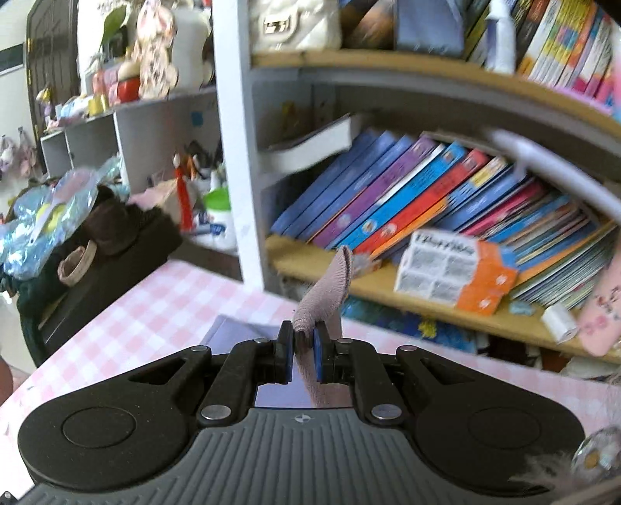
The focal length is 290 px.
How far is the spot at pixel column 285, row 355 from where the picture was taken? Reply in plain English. It's roughly 0.094 meters from the lens.
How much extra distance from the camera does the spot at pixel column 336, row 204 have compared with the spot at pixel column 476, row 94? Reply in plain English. 0.141 meters more distance.
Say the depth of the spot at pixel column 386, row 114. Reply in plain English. It's 0.382 meters away.
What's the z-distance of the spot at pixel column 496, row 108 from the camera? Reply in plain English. Around 0.279 meters.
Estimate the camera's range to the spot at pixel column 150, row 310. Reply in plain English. 0.407 meters, roughly.
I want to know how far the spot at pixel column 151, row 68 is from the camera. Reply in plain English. I'd estimate 0.323 meters.
